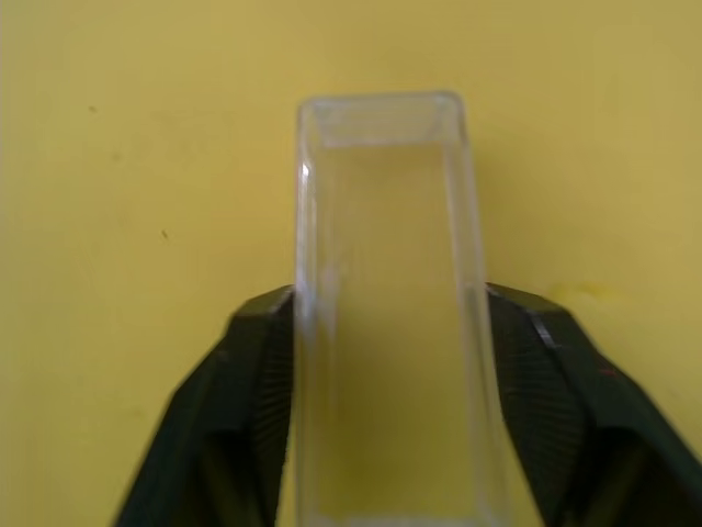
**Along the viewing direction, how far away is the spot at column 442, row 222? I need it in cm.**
approximately 10.4 cm

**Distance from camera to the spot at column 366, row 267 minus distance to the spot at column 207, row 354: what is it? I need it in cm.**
approximately 3.3 cm

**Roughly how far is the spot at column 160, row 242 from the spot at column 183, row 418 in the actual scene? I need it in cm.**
approximately 5.7 cm

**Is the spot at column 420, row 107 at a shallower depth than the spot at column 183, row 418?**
no

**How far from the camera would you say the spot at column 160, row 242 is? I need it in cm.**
approximately 10.8 cm

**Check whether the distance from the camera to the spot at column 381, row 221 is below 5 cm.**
no

